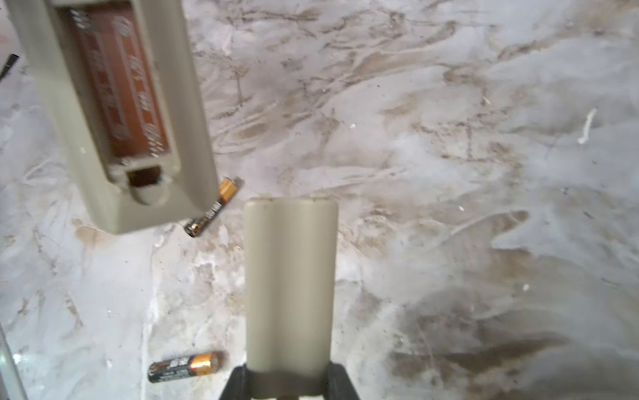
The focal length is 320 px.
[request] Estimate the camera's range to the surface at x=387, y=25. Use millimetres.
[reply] The camera is 221 millimetres from the surface at x=387, y=25.
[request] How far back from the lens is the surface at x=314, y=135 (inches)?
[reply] Roughly 8.2 inches.
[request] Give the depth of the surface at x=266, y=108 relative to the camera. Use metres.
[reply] Roughly 0.229 metres from the viewpoint.
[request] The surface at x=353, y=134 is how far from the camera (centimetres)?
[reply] Its depth is about 19.9 centimetres.
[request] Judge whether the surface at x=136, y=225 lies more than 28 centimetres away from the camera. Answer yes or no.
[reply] no
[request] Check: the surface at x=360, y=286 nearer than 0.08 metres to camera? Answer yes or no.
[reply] no
